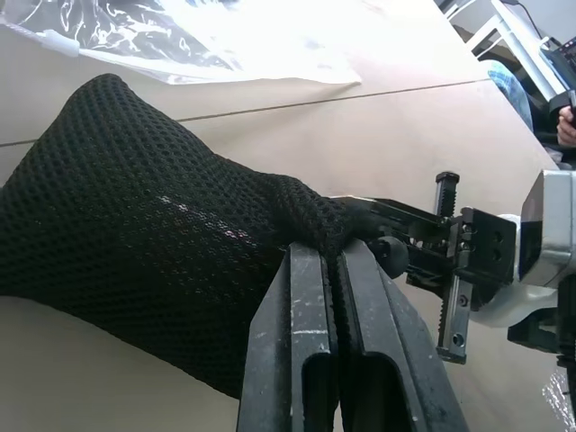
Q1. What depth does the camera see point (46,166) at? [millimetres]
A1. 111 mm

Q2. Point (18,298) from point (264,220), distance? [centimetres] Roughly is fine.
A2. 10 cm

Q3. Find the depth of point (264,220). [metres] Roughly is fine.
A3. 0.11 m

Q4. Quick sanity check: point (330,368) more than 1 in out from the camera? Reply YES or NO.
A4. YES

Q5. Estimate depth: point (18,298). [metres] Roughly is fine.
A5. 0.13 m

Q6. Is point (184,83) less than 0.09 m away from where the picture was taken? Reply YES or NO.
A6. NO

